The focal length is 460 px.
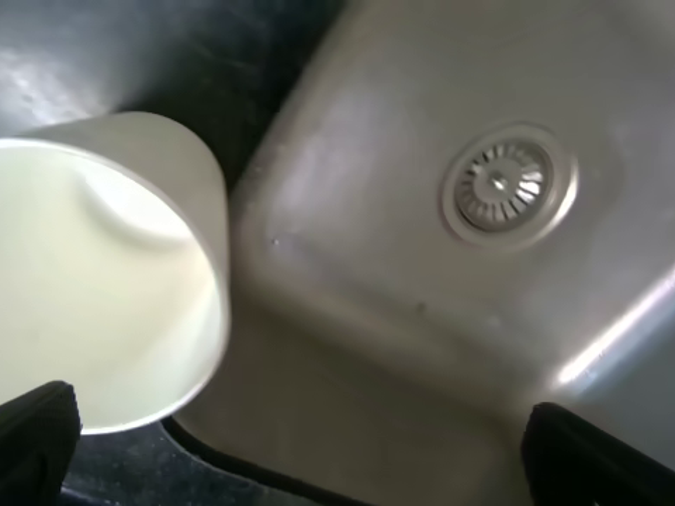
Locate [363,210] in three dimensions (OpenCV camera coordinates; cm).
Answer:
(1.1, -1.9, 20.3)

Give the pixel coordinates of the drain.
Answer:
(506,183)

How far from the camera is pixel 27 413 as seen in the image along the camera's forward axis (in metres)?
0.076

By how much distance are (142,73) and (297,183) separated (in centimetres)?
7.2

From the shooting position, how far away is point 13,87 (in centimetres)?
15.7

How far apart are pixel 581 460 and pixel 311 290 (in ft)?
0.482

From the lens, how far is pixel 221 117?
174 millimetres

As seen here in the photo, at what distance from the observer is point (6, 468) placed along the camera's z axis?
0.228 feet

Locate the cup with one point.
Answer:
[35, 304]

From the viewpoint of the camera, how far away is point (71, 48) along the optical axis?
0.155 meters

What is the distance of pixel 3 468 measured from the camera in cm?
6.9

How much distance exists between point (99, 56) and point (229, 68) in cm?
4.6

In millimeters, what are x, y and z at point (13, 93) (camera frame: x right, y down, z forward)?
(-118, -58, 158)

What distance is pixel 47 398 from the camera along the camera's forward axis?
0.081 metres

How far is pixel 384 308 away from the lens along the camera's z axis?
228 millimetres
